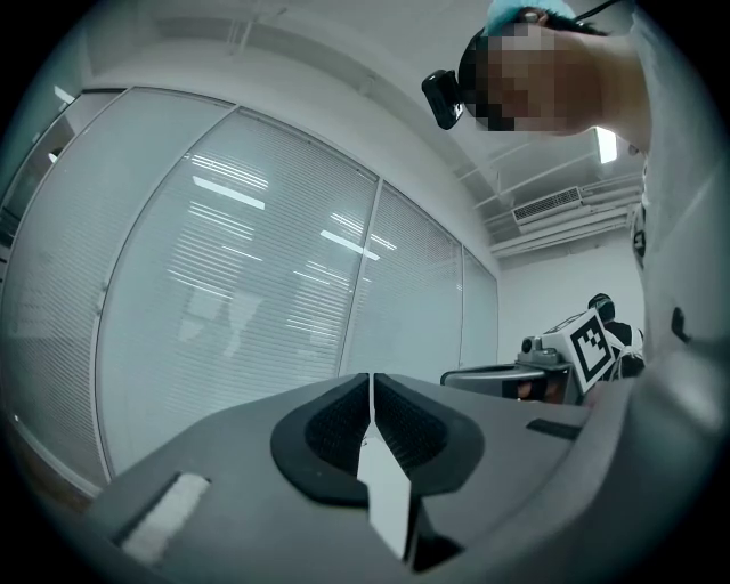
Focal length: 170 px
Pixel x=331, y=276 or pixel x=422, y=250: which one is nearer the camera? Pixel x=331, y=276
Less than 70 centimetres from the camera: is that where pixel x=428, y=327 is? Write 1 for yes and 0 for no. 0
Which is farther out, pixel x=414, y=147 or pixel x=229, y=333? Pixel x=414, y=147
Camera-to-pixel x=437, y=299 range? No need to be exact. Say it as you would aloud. One hundred twenty-three centimetres
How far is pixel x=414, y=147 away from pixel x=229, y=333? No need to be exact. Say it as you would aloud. Two hundred sixteen centimetres
